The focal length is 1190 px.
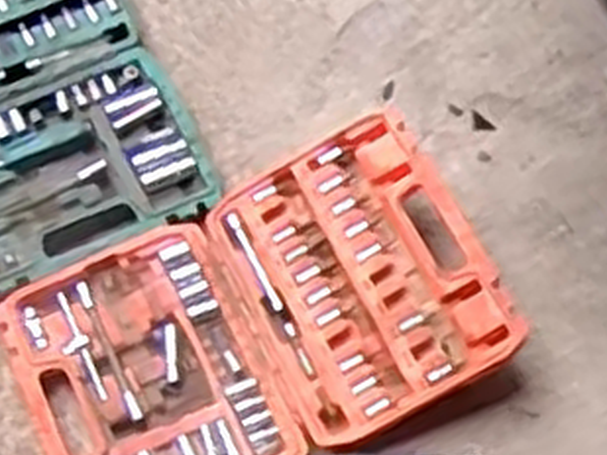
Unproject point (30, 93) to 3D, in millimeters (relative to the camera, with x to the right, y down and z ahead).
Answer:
(-253, -124, 1100)

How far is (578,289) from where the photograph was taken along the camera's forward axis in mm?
1030

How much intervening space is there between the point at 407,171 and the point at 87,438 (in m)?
0.347

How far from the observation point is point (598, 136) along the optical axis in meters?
1.100

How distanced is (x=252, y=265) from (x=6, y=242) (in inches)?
8.51

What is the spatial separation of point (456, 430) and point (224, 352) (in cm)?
20.2

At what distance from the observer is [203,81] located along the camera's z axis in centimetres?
113.7

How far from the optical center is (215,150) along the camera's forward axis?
3.579 ft

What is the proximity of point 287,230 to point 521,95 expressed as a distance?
274mm

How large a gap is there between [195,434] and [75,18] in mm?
444

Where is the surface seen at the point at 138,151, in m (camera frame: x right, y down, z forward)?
(-0.149, -0.068, 1.075)

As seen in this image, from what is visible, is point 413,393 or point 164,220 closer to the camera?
point 413,393

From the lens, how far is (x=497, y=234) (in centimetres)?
104.7

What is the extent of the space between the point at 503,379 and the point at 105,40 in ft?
1.610

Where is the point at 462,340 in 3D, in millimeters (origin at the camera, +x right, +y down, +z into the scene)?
(126, 90, 943)

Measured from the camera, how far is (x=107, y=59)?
3.671ft

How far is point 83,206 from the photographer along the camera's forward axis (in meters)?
1.047

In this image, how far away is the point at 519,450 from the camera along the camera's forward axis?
956 mm

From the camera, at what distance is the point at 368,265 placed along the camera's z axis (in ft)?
3.248
